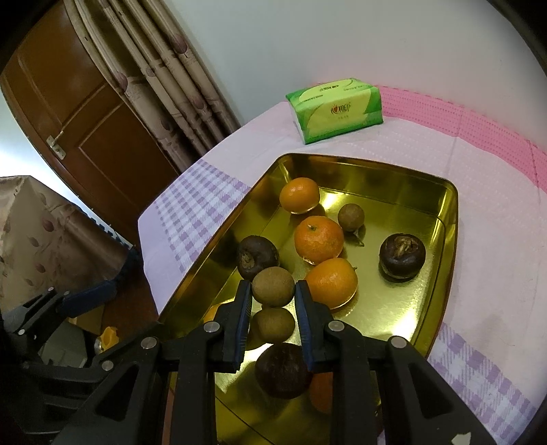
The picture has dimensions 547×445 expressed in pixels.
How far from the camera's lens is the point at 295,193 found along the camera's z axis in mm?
196

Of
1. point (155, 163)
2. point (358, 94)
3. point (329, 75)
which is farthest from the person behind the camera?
point (155, 163)

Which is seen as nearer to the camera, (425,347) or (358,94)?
(425,347)

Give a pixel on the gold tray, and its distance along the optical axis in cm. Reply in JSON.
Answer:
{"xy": [451, 219], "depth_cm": 11.5}

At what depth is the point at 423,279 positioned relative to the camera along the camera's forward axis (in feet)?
0.43

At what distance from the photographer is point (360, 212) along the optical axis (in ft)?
0.56

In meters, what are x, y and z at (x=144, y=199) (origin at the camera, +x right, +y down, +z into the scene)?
(-0.787, -0.206, 1.113)

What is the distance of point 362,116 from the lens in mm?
254

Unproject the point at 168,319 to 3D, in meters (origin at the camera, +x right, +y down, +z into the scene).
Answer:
(-0.090, 0.074, 0.156)

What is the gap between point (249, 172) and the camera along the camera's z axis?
30.1 cm

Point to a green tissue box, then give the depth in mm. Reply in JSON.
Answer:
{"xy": [337, 109], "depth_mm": 248}

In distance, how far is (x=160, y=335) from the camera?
0.10 m

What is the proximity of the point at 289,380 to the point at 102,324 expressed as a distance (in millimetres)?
1630

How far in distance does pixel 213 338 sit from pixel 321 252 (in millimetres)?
107

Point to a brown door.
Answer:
[79,113]

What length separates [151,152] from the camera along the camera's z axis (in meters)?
0.99

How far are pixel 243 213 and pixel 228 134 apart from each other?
1.05 meters

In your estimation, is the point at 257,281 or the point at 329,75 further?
the point at 329,75

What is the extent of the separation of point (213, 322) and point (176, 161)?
110.4 cm

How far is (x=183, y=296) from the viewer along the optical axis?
16.5 centimetres
